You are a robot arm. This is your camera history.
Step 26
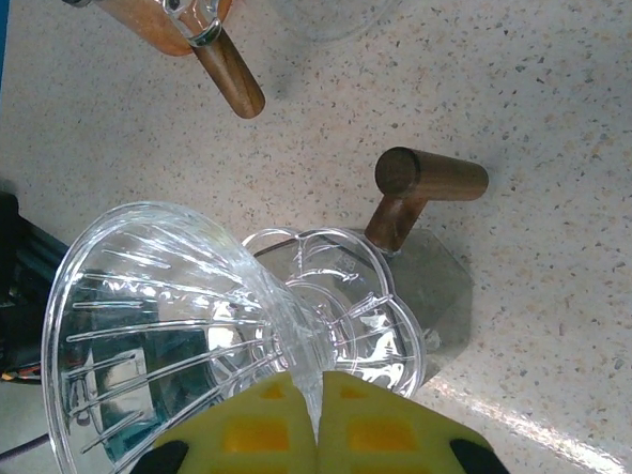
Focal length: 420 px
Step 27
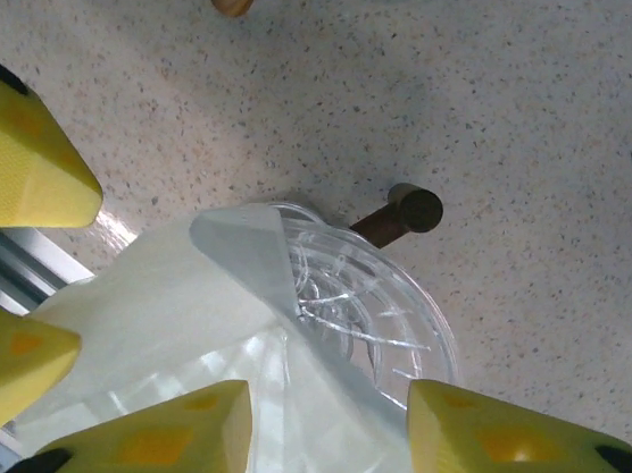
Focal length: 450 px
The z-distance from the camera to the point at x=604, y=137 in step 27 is 28 cm.
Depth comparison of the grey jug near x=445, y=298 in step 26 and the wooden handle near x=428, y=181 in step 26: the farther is the grey jug.
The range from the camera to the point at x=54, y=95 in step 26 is 47 cm.
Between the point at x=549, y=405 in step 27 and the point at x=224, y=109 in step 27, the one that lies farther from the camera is the point at x=549, y=405 in step 27.
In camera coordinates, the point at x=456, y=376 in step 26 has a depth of 23 cm.
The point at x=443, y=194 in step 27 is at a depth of 28 cm.
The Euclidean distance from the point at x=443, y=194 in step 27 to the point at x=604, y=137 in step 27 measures 11 cm.
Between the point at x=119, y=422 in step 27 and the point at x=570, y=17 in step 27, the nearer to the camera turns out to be the point at x=119, y=422 in step 27.
